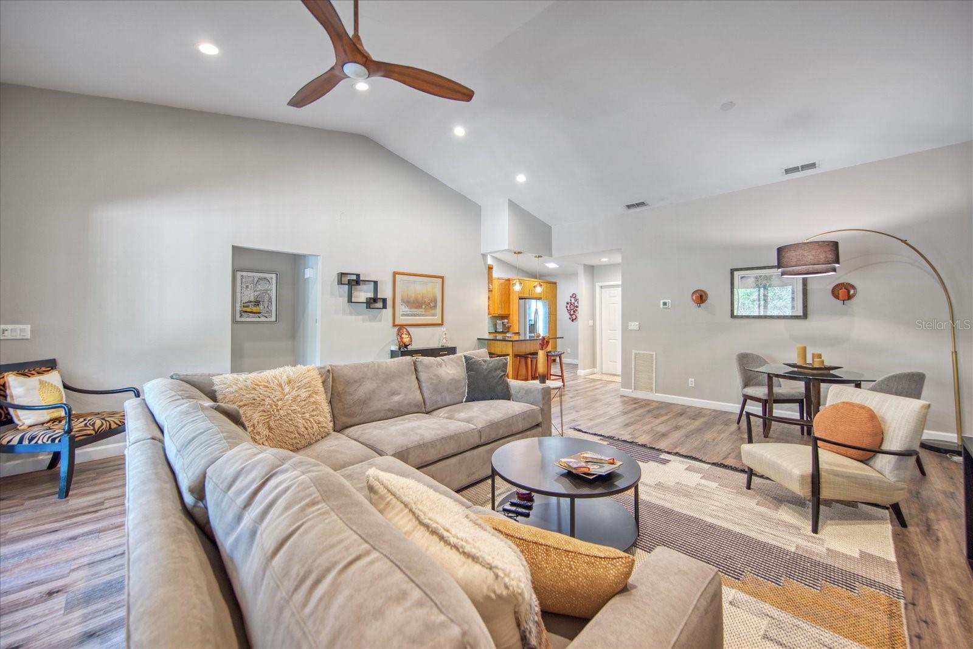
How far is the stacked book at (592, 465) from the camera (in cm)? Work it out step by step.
Opposite edges: (555, 464), (621, 462)
Physical size ≈ 33.4 cm
Size in pixels = sqrt((621 - 555)^2 + (464 - 462)^2) = 66 px
Focal length ≈ 400 px
Distance = focal length * physical size / size in pixels = 400 * 33.4 / 66 = 202.4 cm
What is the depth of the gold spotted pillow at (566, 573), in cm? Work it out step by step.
Opposite edges: (478, 517), (635, 562)
Physical size ≈ 37.8 cm
Size in pixels = sqrt((635 - 478)^2 + (562 - 517)^2) = 163 px
Distance = focal length * physical size / size in pixels = 400 * 37.8 / 163 = 92.8 cm
